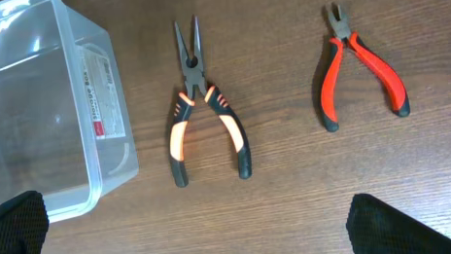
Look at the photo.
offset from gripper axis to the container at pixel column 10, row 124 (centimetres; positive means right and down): -22.5, 11.9
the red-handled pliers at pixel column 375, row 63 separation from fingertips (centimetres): 23.9
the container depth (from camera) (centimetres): 37.7
